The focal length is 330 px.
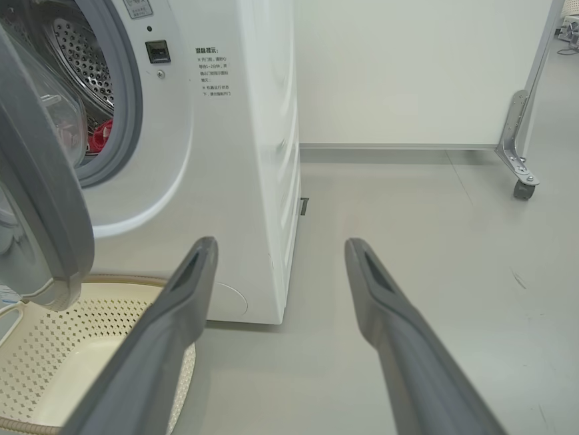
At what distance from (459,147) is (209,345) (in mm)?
845

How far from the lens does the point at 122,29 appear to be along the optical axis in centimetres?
29.9

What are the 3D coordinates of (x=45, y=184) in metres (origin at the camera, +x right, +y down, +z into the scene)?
(-0.144, -0.020, 0.182)

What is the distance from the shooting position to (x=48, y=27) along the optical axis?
61.2 centimetres

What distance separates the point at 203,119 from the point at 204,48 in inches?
2.69

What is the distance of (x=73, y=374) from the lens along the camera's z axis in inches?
20.49

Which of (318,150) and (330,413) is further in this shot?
(318,150)

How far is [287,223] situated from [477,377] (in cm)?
37.8

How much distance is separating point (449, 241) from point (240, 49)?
0.63m

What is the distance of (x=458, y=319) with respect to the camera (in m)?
0.58

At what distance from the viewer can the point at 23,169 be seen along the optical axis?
0.560 feet

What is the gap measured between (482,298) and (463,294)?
0.106ft

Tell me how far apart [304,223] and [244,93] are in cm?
51.6

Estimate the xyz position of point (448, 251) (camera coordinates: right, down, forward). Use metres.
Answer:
(0.334, 0.072, 0.715)

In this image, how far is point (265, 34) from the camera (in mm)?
365

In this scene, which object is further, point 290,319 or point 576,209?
point 576,209

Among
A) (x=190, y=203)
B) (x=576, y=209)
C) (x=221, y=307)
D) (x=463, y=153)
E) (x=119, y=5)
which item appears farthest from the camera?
(x=463, y=153)

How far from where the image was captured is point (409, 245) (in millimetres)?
735

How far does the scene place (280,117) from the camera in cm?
48.6

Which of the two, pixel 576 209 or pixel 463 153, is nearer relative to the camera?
pixel 576 209

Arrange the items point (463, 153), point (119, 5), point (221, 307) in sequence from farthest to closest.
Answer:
point (463, 153), point (221, 307), point (119, 5)

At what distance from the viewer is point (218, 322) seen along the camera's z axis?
1.936ft

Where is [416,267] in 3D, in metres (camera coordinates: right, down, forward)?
(0.256, 0.100, 0.684)
